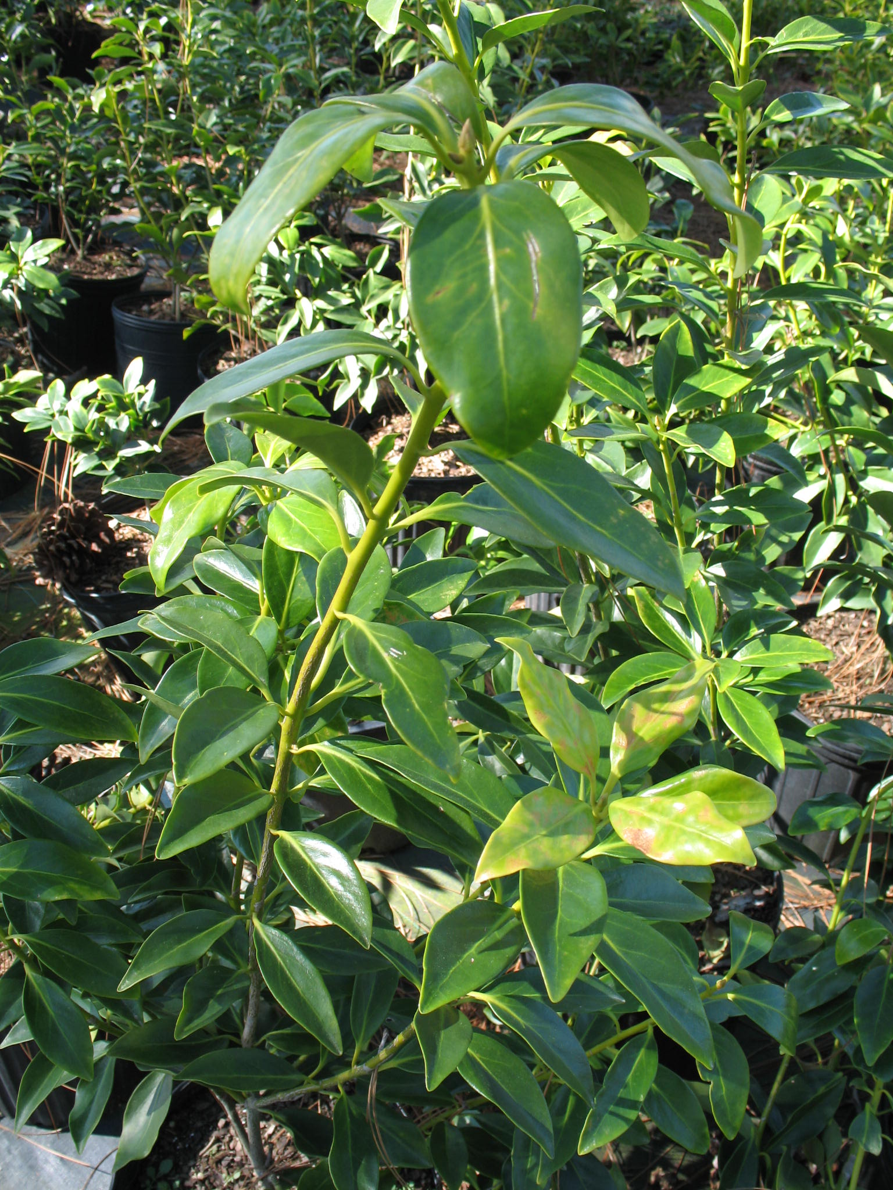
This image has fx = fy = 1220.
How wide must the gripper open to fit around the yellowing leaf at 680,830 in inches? 1.4 inches
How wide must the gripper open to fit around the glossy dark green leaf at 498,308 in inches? 2.7 inches
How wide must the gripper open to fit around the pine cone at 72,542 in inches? 3.2 inches
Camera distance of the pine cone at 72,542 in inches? 58.2 inches
